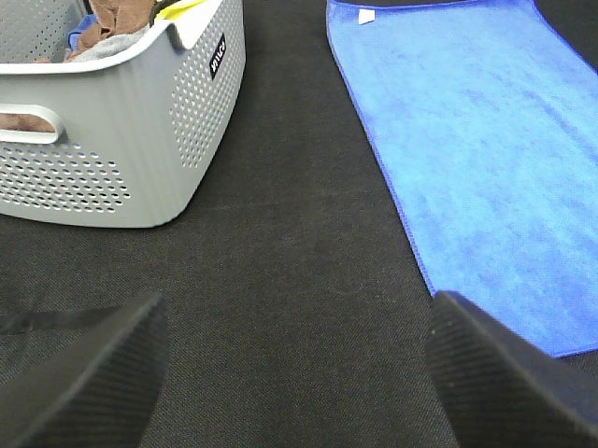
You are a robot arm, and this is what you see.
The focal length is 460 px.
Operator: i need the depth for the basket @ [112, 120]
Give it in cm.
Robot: The basket @ [112, 120] sits about 34.0 centimeters away.
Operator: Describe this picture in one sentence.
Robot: A light grey plastic basket holding crumpled cloth-like items sits on a dark surface beside a blue towel laid out flat, with two dark gripper fingers at the bottom edge.
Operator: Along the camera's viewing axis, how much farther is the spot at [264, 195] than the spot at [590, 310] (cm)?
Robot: The spot at [264, 195] sits 8.6 centimeters further back.
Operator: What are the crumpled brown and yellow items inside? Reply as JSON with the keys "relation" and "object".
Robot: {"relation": "in", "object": "light grey plastic basket"}
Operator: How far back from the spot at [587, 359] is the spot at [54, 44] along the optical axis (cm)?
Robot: I'd say 21.5 centimeters.
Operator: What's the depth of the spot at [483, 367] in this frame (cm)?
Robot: About 9.2 centimeters.
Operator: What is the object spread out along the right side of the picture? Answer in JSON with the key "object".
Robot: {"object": "blue towel"}
